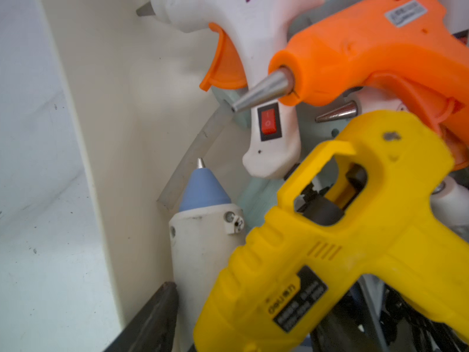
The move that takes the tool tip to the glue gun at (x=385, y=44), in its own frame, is 0.054 meters to the right, 0.096 meters up and 0.021 meters forward.
